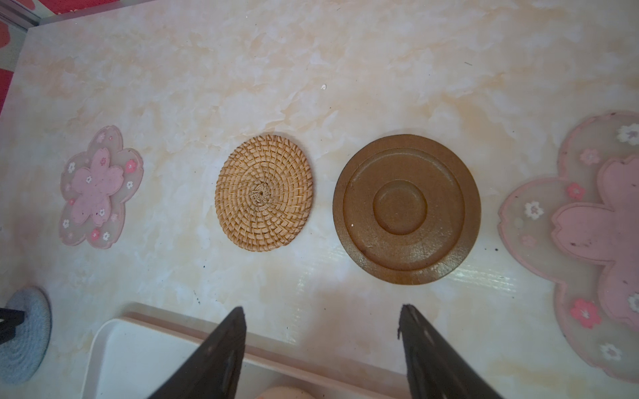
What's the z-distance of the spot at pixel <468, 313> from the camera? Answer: 16.2 cm
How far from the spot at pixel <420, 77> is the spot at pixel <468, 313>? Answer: 18.1 cm
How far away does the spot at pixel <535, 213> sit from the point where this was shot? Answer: 15.8 cm
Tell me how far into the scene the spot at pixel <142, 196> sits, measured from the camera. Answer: 27.0 cm
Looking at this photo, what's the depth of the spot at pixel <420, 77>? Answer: 19.7 cm
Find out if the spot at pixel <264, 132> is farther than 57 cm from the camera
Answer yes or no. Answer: No
